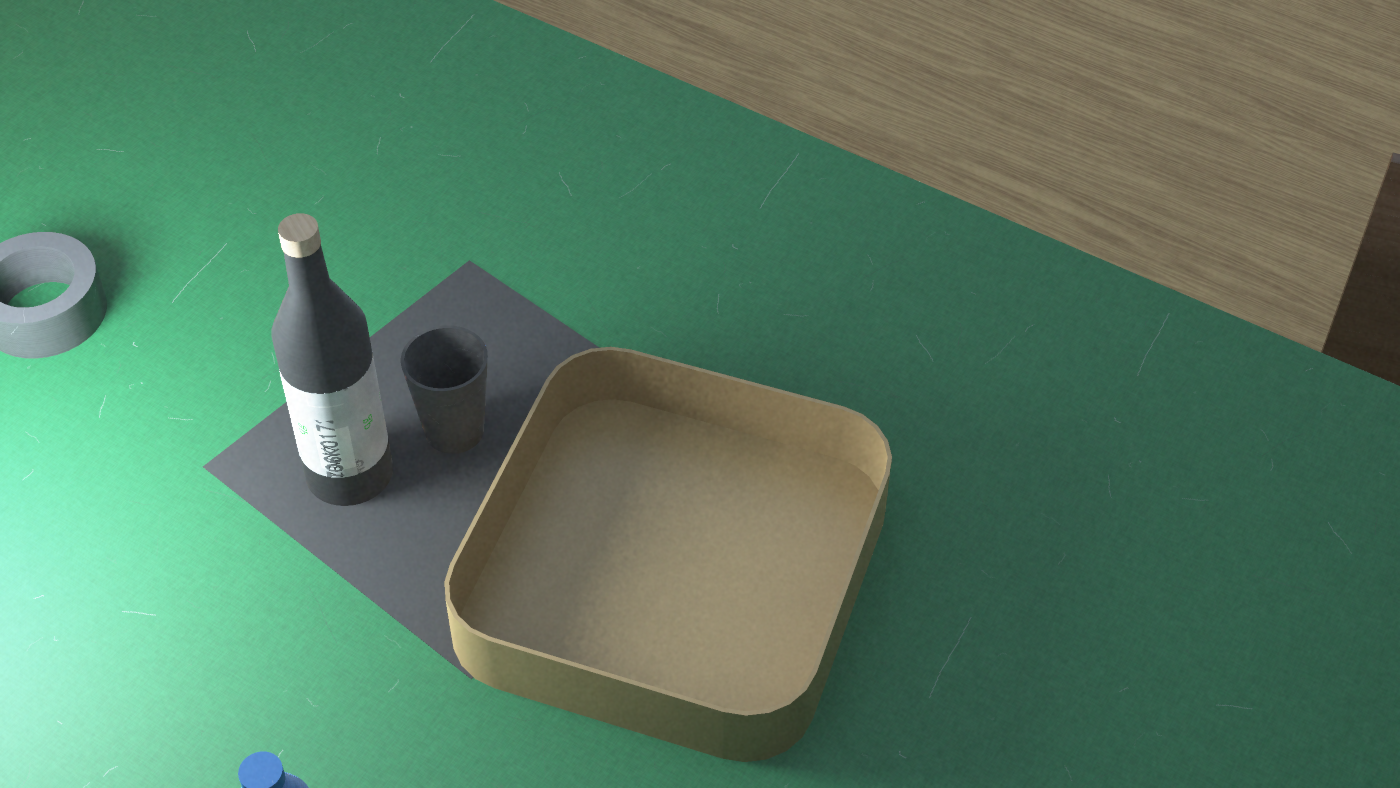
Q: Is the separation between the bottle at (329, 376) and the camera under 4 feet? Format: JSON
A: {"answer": false}
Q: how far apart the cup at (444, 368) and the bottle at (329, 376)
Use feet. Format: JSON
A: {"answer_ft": 0.6}
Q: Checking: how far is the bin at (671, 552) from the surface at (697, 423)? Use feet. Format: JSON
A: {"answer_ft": 0.5}
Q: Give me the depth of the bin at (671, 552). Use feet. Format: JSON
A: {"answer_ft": 5.7}
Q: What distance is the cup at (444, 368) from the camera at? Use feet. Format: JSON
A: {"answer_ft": 5.9}
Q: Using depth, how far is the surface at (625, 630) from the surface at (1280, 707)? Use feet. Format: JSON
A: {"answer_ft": 1.7}
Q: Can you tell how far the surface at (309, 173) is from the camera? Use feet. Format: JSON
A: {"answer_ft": 6.6}
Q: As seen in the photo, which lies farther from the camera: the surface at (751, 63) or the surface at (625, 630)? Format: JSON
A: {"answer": "surface at (751, 63)"}
